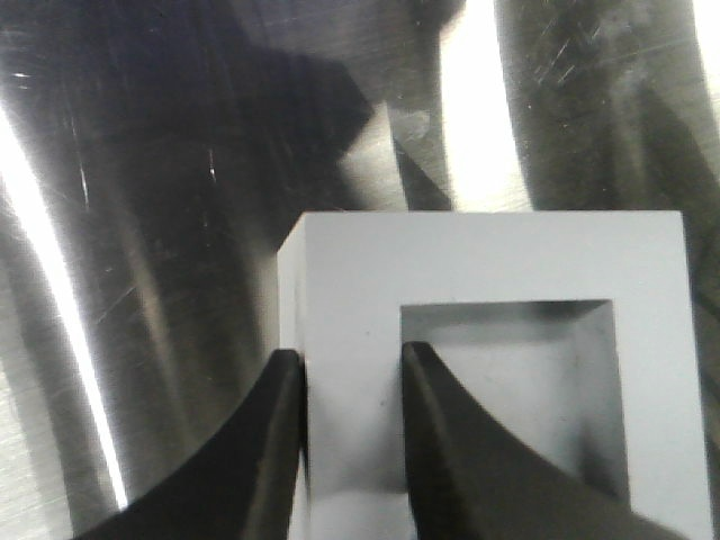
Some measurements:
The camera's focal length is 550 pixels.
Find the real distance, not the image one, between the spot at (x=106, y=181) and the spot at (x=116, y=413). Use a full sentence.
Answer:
The direct distance between the spot at (x=106, y=181) and the spot at (x=116, y=413) works out to 7.8 centimeters.
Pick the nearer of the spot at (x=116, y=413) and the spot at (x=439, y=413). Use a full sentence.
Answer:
The nearer to the camera, of the spot at (x=116, y=413) and the spot at (x=439, y=413), is the spot at (x=439, y=413).
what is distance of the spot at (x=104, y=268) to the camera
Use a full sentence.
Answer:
The depth at the spot at (x=104, y=268) is 18.6 centimeters.
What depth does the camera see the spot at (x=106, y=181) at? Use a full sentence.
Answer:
The spot at (x=106, y=181) is at a depth of 18.9 centimeters.
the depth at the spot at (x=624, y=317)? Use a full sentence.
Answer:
The spot at (x=624, y=317) is at a depth of 12.0 centimeters.
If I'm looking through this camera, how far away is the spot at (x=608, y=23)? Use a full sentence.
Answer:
The range from the camera to the spot at (x=608, y=23) is 23.0 centimeters.
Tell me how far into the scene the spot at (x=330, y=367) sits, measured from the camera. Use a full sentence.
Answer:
As far as I can tell, the spot at (x=330, y=367) is 10.9 centimeters from the camera.
